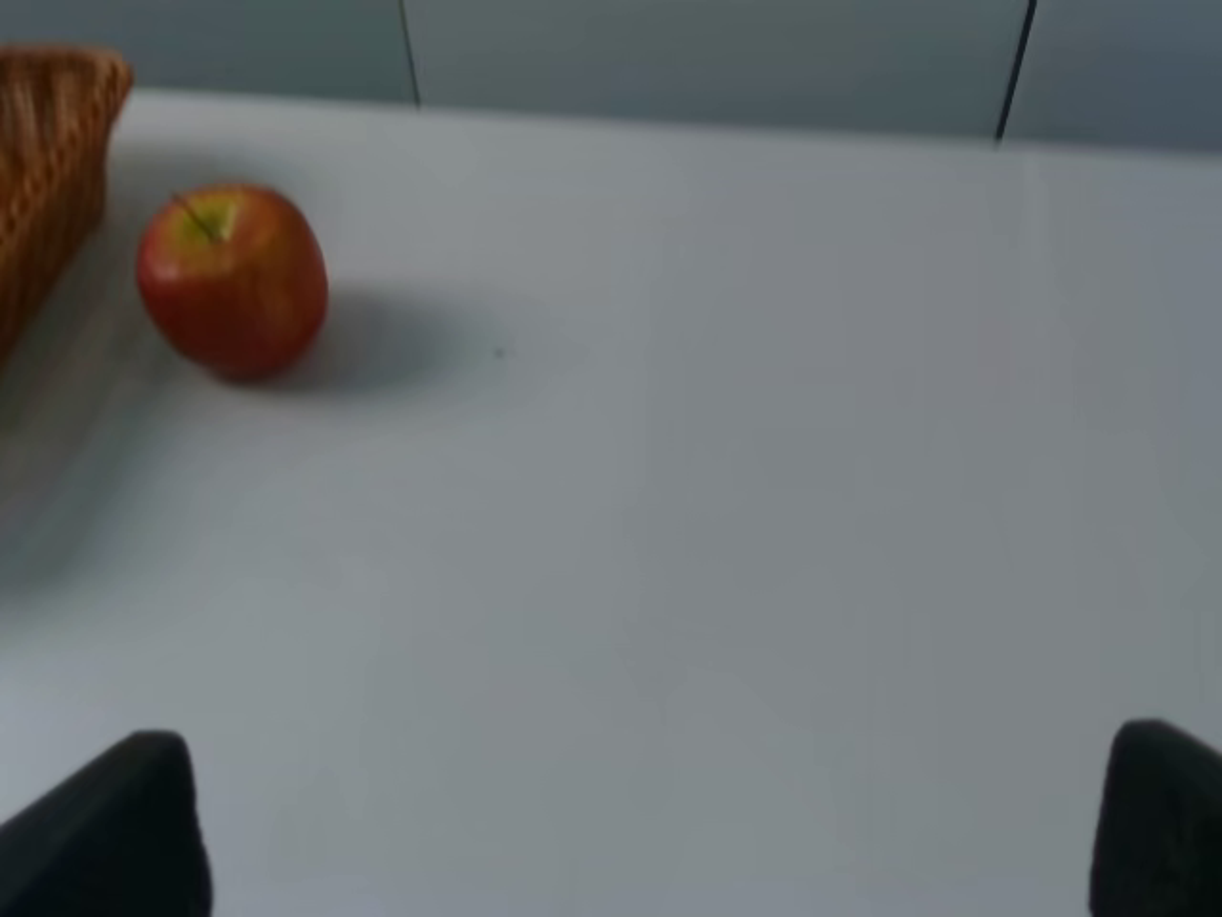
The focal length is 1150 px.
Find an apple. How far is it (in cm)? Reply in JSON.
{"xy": [231, 281], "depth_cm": 48.6}
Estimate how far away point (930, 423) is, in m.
0.511
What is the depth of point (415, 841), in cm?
38.8
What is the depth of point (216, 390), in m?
0.533
